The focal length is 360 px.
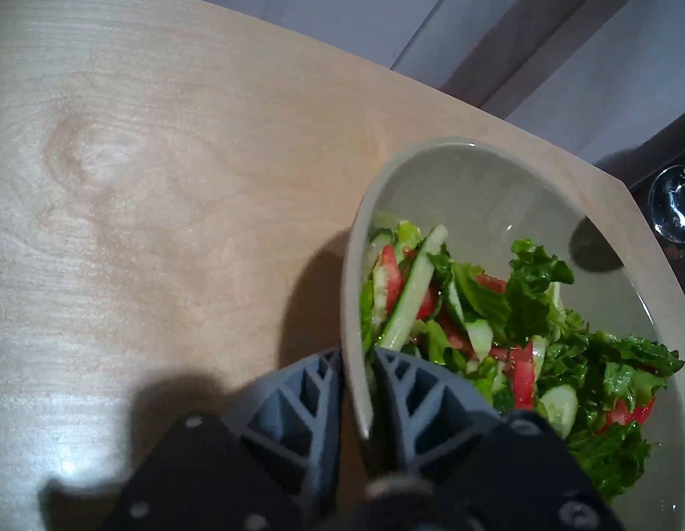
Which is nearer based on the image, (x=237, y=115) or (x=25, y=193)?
(x=25, y=193)

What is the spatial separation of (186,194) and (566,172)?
0.55m

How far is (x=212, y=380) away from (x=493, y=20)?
1.91 m

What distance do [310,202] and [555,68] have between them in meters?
1.93

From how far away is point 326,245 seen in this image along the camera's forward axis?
0.725 feet

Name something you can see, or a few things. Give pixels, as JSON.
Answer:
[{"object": "salad", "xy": [519, 322]}]

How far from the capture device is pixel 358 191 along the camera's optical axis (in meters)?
0.26

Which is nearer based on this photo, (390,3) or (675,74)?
(390,3)

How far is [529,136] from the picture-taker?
1.630ft

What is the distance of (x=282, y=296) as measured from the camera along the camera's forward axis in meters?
0.19

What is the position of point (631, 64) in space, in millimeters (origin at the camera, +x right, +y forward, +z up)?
(1529, 1555, 1067)

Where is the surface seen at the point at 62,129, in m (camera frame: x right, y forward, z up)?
(-0.146, 0.170, 0.069)

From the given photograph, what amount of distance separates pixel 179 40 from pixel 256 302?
0.20 metres

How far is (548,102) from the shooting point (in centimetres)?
174.7

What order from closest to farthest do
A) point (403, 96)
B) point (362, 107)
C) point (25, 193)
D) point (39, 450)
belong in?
point (39, 450) → point (25, 193) → point (362, 107) → point (403, 96)

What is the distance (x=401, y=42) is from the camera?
1330 millimetres

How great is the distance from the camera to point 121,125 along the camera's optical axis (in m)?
0.19

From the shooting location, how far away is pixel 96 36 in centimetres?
20.5
